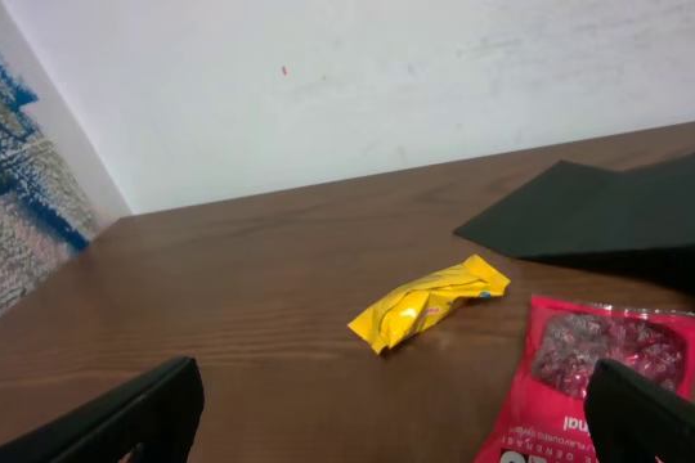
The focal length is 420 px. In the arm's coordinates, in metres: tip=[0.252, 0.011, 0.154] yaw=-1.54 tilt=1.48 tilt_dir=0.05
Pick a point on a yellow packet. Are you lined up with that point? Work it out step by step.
Yellow packet: pixel (417, 304)
Spot straight below the gripper: below the image
Gap right in the image ≈ -0.007 m
Gap up in the image ≈ 0.178 m
Image right, in the arm's axes = (cos(yaw), sin(yaw)) = (cos(-1.54), sin(-1.54)) = (0.031, -1.000)
Image up, in the arm's axes = (-sin(yaw), cos(yaw)) = (1.000, 0.031)
Move = gap right × image right + gap up × image up = -0.007 × (0.031, -1.000) + 0.178 × (1.000, 0.031) = (0.178, 0.013) m
Goal = tip + move = (0.252, 0.011) + (0.178, 0.013) = (0.430, 0.024) m
Distance to move = √(0.178² + 0.013²) = 0.178 m
Lined up (within 0.02 m)? 0.178 ≥ 0.02, so no
